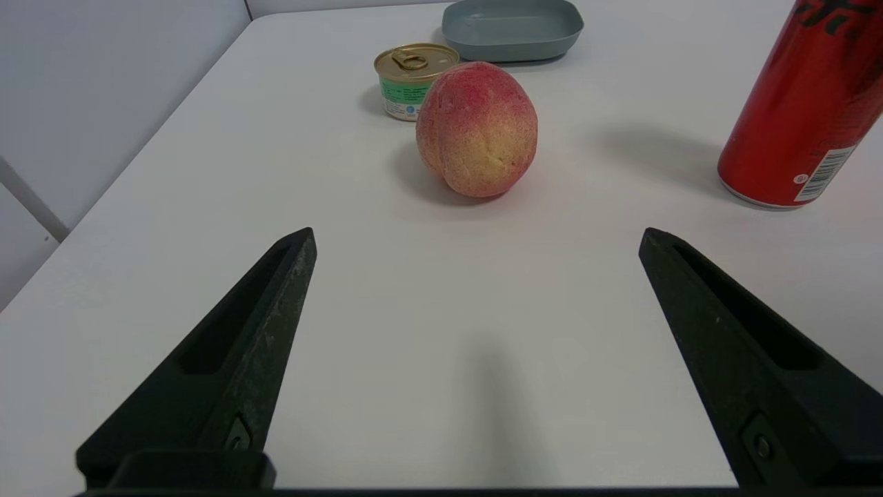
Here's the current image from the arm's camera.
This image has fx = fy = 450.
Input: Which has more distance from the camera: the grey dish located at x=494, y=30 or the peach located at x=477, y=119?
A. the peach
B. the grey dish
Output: B
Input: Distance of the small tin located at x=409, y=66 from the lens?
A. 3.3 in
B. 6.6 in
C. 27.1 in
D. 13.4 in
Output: D
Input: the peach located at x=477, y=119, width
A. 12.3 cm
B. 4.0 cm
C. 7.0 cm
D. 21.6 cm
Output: C
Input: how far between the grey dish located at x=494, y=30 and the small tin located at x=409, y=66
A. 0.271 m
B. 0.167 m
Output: B
